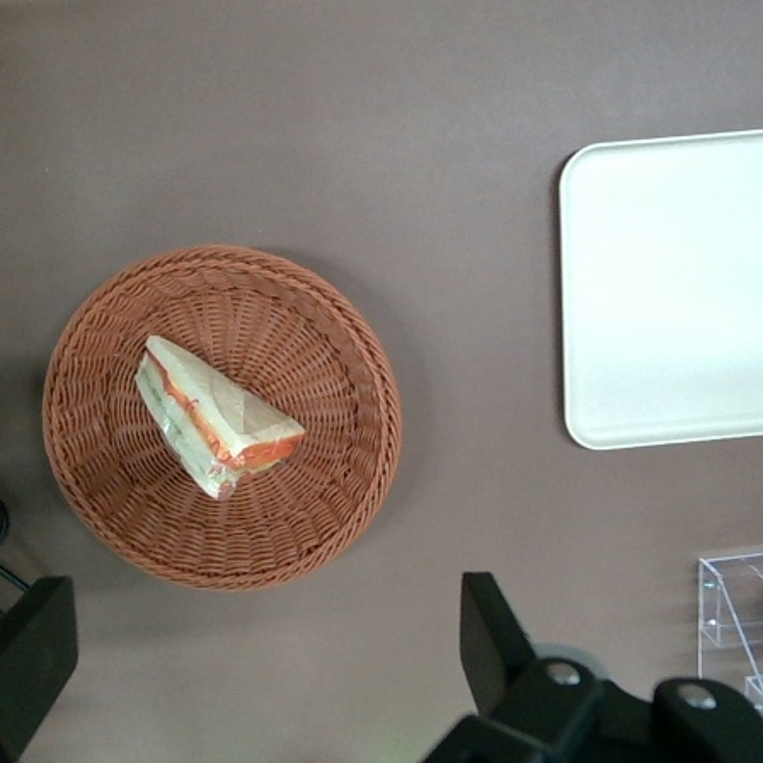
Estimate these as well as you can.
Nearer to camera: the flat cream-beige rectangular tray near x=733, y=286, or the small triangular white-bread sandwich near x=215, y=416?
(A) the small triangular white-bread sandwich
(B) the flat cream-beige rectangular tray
A
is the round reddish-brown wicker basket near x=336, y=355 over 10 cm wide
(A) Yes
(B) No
A
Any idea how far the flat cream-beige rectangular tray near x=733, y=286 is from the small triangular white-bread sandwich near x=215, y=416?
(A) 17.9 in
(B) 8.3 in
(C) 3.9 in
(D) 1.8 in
A
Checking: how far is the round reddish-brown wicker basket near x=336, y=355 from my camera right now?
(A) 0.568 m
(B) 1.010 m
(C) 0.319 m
A
